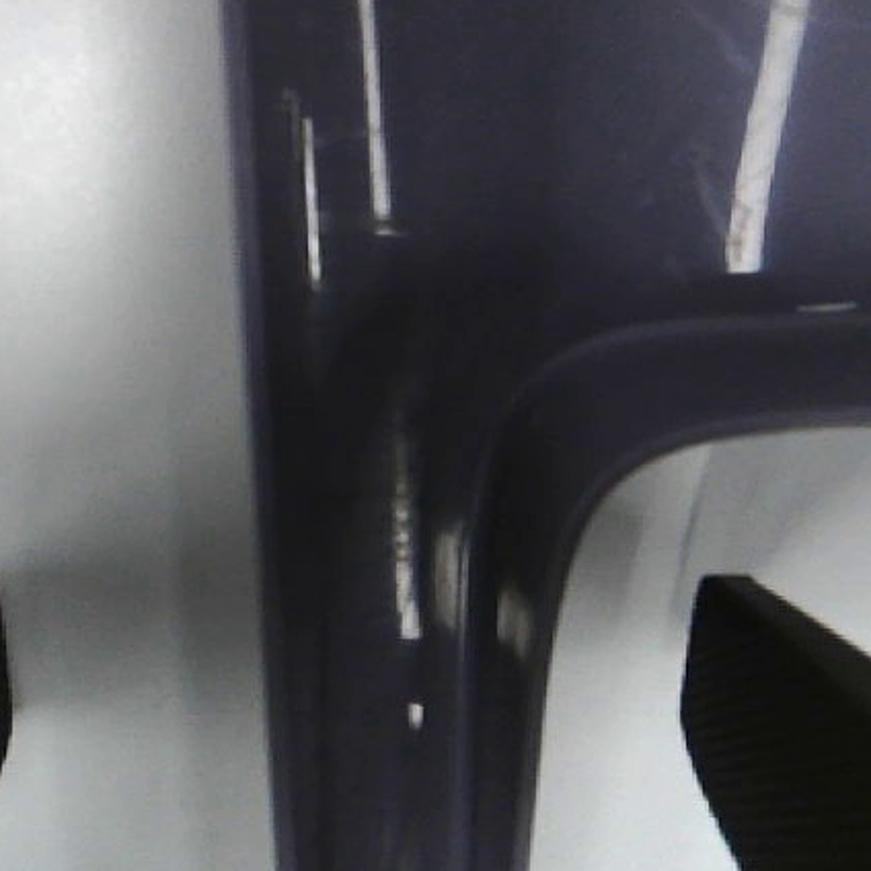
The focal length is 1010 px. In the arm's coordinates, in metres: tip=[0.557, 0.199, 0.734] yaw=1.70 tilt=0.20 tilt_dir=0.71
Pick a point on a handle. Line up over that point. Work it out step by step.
Handle: pixel (366, 553)
Where the gripper would land: (337, 618)
Gap right in the picture ≈ 0.003 m
Gap up in the picture ≈ 0.010 m
Picture right, in the arm's axes = (cos(yaw), sin(yaw)) = (cos(1.70), sin(1.70)) = (-0.129, 0.992)
Picture up, in the arm's axes = (-sin(yaw), cos(yaw)) = (-0.992, -0.129)
Move = gap right × picture right + gap up × picture up = 0.003 × (-0.129, 0.992) + 0.010 × (-0.992, -0.129) = (-0.010, 0.002) m
New position = tip + move = (0.557, 0.199) + (-0.010, 0.002) = (0.547, 0.201) m
Length of the move = √((-0.010)² + 0.002²) = 0.010 m
Lined up to begin with (within 0.02 m)? 0.010 < 0.02, so yes
